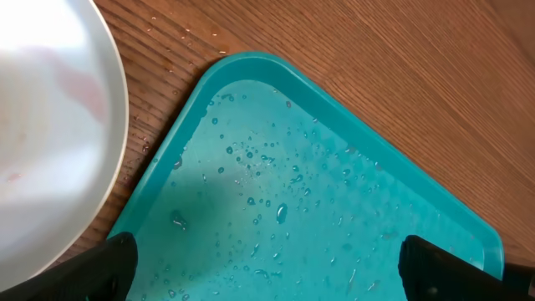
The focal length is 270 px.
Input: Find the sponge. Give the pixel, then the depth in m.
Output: I don't see any sponge in this image.
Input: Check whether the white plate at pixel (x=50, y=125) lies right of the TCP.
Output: No.
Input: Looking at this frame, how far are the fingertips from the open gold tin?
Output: I don't see an open gold tin.
